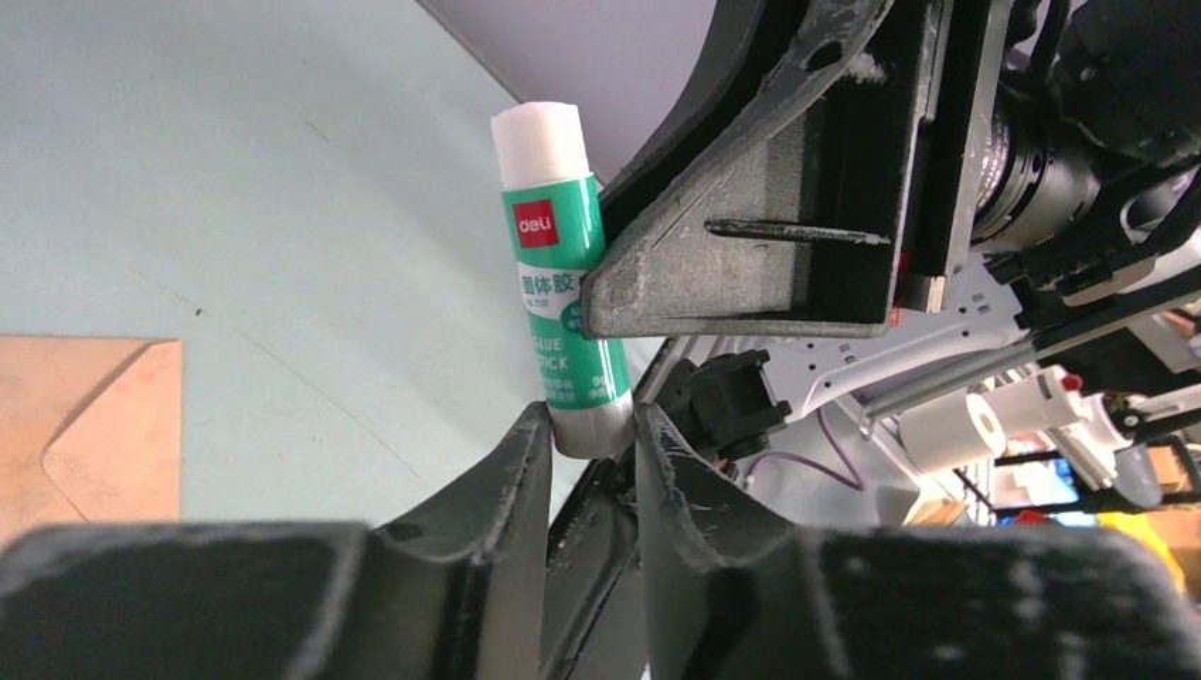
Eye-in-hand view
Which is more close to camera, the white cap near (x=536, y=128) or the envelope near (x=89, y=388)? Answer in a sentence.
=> Out of the white cap near (x=536, y=128) and the envelope near (x=89, y=388), closest to the camera is the white cap.
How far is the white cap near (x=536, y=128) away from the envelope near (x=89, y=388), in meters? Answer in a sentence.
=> The segment joining the white cap near (x=536, y=128) and the envelope near (x=89, y=388) has a length of 0.409 m.
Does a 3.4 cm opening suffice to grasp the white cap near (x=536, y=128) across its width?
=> yes
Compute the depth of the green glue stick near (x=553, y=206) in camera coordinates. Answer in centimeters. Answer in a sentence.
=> Measured from the camera, the green glue stick near (x=553, y=206) is 12.3 cm away.
